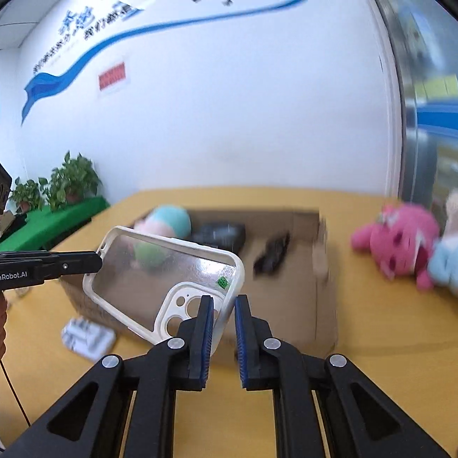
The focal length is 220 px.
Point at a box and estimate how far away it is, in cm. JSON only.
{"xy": [294, 299], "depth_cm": 34.6}
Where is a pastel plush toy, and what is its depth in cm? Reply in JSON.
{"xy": [404, 234], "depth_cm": 31.2}
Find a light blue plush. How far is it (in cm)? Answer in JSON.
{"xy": [171, 215], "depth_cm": 49.8}
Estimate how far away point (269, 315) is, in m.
0.325
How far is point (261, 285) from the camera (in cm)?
38.8
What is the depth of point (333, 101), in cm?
66.9
